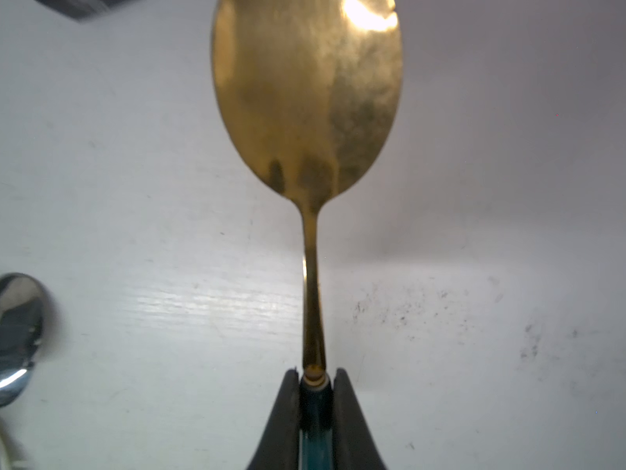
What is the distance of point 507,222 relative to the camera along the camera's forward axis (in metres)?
0.13

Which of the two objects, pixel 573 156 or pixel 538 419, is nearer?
pixel 573 156

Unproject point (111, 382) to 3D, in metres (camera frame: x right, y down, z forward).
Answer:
(-0.116, 0.079, 0.149)

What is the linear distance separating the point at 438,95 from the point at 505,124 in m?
0.03

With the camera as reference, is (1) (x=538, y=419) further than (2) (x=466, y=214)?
Yes

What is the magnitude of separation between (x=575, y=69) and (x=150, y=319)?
0.739 ft

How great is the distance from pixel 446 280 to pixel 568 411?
11.9 cm

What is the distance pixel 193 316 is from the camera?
13.8cm

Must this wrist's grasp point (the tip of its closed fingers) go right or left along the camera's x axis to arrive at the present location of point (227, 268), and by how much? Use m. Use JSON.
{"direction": "left", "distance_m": 0.042}

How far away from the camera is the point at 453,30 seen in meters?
0.11

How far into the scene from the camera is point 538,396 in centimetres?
15.8

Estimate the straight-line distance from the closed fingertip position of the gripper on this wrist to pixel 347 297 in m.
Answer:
0.05

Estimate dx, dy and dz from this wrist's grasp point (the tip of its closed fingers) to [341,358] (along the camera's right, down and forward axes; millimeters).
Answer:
(17, 14, 52)

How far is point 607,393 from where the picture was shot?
0.519 ft

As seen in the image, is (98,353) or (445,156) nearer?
(445,156)

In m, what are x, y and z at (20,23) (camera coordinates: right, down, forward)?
(-0.114, -0.077, 0.100)

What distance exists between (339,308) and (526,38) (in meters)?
0.14

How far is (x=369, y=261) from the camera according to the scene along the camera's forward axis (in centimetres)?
13.2

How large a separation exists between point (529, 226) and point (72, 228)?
0.22m

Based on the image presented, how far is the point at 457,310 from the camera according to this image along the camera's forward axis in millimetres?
141

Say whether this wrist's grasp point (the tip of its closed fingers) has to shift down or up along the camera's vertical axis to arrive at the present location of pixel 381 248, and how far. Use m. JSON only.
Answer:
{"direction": "up", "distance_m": 0.044}

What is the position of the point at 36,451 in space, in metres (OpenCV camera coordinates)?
(-0.174, 0.127, 0.162)

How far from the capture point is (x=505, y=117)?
116 millimetres

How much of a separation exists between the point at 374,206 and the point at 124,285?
13.0 cm

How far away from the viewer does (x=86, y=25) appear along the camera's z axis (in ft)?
0.33
